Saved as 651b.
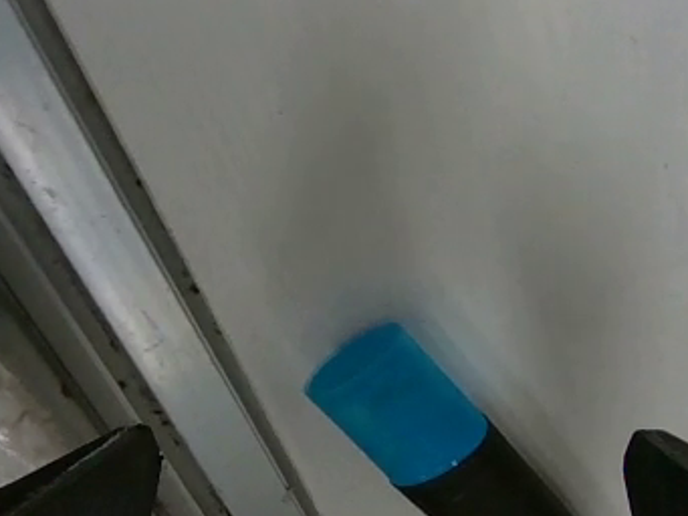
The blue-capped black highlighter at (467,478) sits 16.9 cm from the camera.
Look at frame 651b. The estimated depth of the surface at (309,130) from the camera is 15.0 cm.
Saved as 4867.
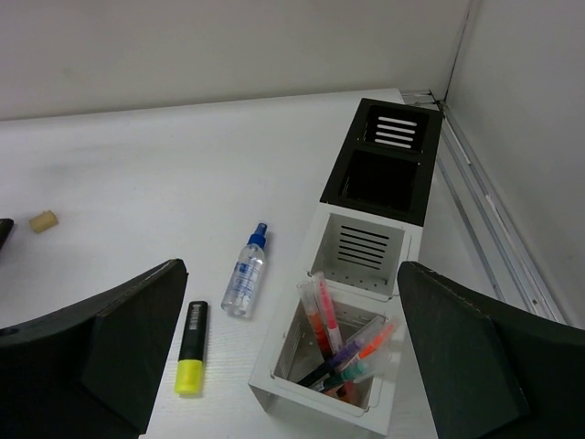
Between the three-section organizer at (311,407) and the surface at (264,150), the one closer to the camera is the three-section organizer at (311,407).
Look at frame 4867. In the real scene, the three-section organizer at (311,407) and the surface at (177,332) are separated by 22.8 cm, point to point.
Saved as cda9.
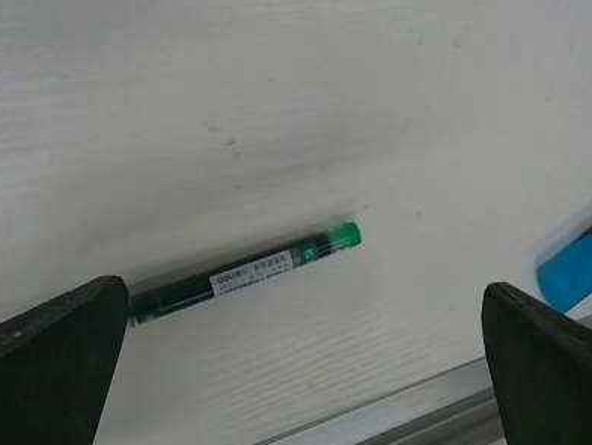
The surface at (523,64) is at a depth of 23.6 cm.
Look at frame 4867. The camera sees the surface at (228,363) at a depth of 40.5 cm.
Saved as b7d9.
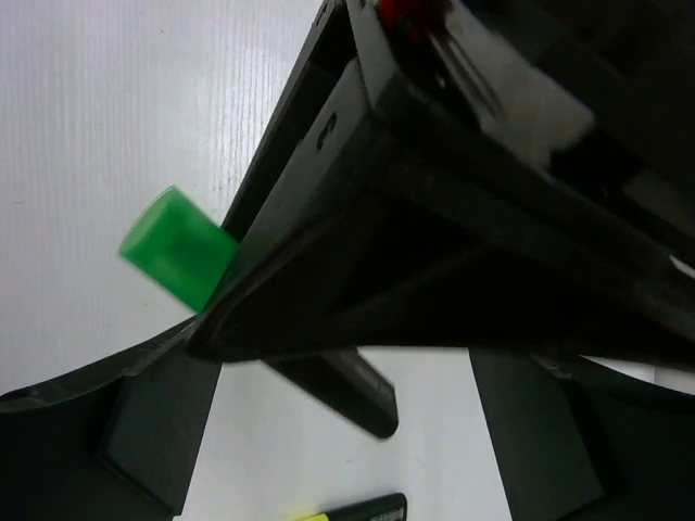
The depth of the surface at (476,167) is 5.0 cm.
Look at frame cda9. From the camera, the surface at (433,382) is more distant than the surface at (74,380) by 14.3 cm.
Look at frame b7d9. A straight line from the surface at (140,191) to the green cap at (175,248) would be 17.9 cm long.
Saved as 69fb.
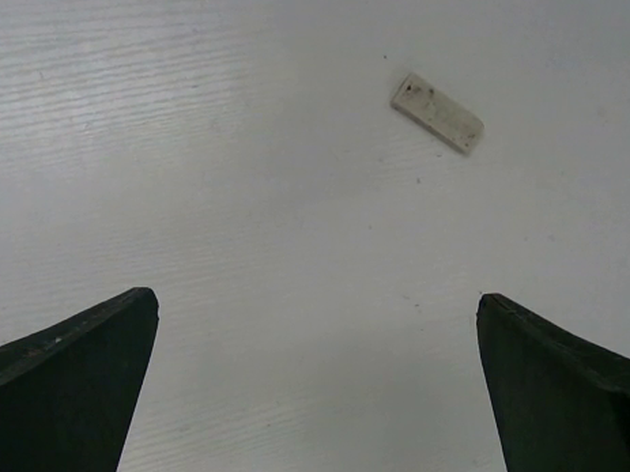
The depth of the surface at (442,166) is 31.4 cm.
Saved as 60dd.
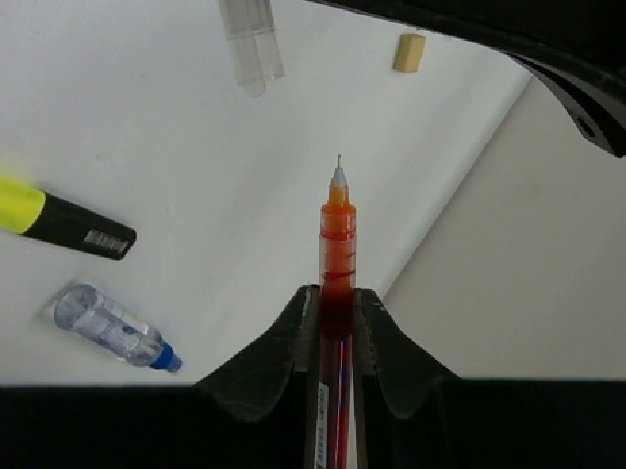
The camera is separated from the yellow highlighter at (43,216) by 29.7 cm.
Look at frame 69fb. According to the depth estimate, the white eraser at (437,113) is 30.2 cm from the camera.
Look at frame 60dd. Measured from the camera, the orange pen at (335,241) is 13.8 cm away.
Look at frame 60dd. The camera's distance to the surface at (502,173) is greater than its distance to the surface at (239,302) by 19.2 cm.
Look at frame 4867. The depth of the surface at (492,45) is 56.1 cm.
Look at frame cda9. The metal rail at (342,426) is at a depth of 25.0 cm.
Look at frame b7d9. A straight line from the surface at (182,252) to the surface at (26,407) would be 4.0 cm long.
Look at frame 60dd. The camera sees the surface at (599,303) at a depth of 58.9 cm.
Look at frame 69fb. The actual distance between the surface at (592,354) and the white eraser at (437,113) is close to 22.7 cm.
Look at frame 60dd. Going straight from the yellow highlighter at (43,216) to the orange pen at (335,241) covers 22.1 cm.
